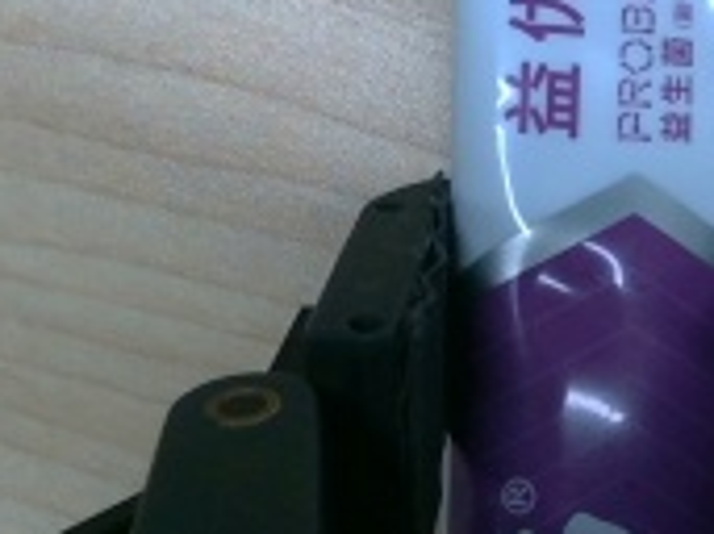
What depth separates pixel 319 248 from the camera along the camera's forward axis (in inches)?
4.60

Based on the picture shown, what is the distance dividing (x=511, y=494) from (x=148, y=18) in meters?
0.076

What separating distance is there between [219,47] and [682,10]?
0.059 metres

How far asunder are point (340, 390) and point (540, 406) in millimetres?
28

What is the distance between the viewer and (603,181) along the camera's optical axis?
9.2 cm

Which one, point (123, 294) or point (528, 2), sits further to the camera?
point (123, 294)

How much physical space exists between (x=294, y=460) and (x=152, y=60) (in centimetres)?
7.4

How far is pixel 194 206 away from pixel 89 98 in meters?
0.020

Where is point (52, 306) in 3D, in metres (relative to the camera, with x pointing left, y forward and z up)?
(0.037, 0.123, -0.005)

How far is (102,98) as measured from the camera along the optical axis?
0.123m

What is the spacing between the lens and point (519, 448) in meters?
0.088

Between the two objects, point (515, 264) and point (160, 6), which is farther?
point (160, 6)

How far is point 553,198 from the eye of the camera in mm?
93

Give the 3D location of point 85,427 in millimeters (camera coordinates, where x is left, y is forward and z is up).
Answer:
(32, 122, -19)

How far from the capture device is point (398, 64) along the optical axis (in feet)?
0.379

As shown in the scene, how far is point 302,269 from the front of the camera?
4.62 inches

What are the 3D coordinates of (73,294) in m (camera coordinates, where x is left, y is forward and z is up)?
(0.034, 0.123, -0.003)

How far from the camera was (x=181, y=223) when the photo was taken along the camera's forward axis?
0.395ft

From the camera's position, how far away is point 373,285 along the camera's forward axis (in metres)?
0.075

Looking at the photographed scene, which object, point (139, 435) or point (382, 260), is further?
point (139, 435)
